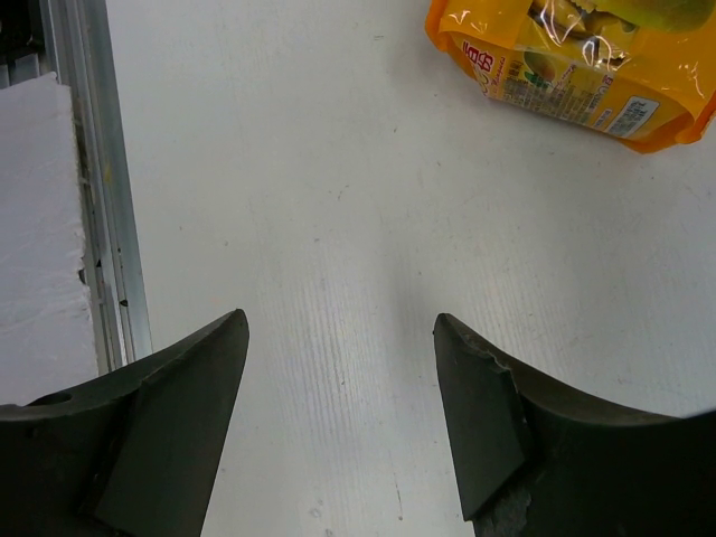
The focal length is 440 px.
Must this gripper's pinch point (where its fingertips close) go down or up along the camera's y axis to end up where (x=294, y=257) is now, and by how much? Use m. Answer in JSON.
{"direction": "up", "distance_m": 0.028}

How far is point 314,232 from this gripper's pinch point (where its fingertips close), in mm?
155

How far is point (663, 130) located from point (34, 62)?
0.46 metres

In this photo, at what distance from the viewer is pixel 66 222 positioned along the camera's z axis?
33.2cm

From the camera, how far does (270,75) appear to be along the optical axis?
31.1cm

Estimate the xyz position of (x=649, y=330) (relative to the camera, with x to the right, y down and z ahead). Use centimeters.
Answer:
(16.9, 3.2, 25.2)

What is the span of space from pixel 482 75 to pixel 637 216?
0.12 m

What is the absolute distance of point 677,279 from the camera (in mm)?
251

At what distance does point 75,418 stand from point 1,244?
37.6cm

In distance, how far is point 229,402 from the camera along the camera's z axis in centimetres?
13.2

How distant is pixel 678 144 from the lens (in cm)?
25.6

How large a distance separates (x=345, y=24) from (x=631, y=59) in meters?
0.19

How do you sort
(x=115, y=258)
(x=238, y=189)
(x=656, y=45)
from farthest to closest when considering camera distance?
1. (x=115, y=258)
2. (x=238, y=189)
3. (x=656, y=45)

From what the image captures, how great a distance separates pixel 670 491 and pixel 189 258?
31.1 centimetres

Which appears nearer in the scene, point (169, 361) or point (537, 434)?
point (537, 434)

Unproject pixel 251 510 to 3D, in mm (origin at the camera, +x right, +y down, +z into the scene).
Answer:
(-71, 157, 289)

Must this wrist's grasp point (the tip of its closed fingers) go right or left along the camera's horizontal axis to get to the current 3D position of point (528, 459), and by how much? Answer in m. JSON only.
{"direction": "right", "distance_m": 0.034}

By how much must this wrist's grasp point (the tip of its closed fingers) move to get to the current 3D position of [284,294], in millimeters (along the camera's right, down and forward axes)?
(-43, -3, 147)

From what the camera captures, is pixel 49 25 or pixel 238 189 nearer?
pixel 238 189

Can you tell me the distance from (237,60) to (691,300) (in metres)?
0.33

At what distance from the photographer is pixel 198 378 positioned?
4.14 inches

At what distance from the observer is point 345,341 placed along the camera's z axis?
0.29 metres

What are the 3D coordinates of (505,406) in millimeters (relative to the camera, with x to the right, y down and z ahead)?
(27, 24, 81)

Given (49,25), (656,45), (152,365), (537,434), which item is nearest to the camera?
(537,434)

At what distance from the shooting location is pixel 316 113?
302mm

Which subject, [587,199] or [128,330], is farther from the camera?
[128,330]

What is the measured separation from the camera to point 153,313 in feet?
1.03
